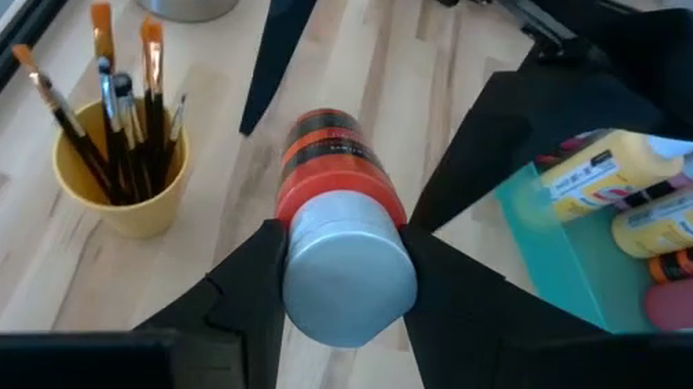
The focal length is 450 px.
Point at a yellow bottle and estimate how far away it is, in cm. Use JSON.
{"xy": [689, 219], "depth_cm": 37.7}
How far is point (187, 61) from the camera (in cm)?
44.4
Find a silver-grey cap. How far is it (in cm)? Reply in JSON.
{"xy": [349, 274], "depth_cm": 8.5}
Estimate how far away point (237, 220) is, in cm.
38.4
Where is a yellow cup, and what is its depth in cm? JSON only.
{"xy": [142, 213], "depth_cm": 28.4}
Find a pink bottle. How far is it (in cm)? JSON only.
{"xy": [692, 303], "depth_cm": 38.3}
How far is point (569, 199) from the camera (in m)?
0.38
